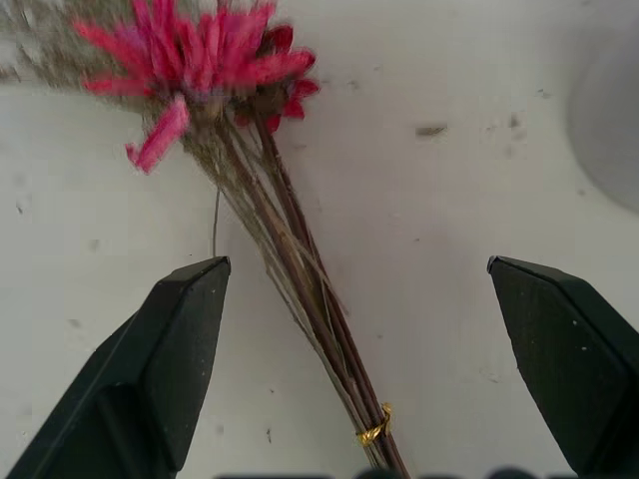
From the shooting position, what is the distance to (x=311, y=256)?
13.3 cm

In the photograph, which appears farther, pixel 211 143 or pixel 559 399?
pixel 211 143

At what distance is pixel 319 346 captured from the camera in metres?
0.128

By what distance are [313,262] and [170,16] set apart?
0.271 feet

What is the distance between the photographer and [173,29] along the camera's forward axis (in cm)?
10.4

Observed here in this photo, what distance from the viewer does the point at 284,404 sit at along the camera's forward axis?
0.128m

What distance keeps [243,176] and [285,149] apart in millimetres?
28

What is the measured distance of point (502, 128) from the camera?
0.156m

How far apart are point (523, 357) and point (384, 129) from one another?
0.100 meters

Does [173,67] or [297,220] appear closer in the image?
[173,67]

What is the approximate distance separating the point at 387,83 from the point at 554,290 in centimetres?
11.4

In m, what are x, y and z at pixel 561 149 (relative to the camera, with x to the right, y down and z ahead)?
(0.094, -0.037, 0.152)

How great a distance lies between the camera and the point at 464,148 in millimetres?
154

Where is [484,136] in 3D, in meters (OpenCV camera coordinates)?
(0.065, -0.042, 0.155)

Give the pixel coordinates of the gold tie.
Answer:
(374, 432)

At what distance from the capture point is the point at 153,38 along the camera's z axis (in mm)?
105

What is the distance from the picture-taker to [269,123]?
145 mm

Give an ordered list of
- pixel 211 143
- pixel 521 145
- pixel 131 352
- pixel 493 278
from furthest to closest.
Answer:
pixel 521 145
pixel 211 143
pixel 493 278
pixel 131 352
